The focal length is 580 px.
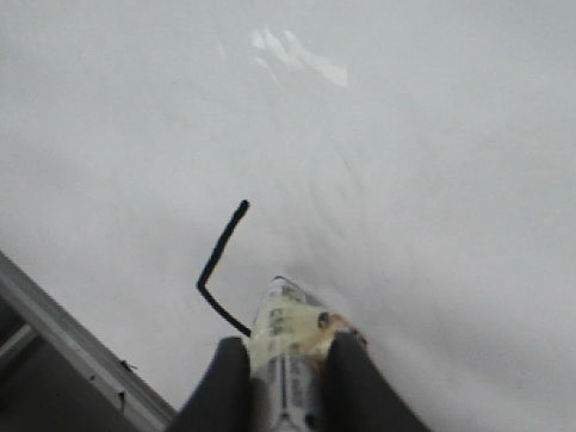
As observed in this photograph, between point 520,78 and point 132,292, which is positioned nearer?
point 520,78

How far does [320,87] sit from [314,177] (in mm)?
29

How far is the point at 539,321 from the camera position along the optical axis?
0.525ft

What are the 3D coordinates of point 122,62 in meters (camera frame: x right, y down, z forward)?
(-0.066, -0.061, 0.235)

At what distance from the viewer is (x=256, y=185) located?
20.7cm

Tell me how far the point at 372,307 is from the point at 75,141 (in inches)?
5.92

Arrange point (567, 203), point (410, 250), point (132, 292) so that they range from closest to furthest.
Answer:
point (567, 203), point (410, 250), point (132, 292)

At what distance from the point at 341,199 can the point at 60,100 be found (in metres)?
0.143

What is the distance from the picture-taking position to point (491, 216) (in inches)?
6.43

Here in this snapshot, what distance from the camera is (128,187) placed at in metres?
0.242

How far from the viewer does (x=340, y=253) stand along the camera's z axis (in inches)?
7.56

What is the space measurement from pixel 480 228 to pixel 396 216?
25 mm

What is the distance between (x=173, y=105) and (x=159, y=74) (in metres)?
0.014

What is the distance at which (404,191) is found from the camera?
0.177m

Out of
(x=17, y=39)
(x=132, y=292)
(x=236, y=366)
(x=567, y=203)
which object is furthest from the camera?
(x=17, y=39)

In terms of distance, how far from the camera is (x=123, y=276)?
25.1cm

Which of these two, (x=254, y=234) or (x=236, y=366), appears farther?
(x=254, y=234)

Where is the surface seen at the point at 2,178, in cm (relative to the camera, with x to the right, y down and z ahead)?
(-14.0, -1.8, 29.1)

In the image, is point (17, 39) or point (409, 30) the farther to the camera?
point (17, 39)

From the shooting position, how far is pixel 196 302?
0.756ft

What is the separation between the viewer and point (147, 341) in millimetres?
248

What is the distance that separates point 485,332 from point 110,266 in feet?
0.525

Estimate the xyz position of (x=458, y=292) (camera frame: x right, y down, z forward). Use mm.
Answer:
(50, 23, 172)
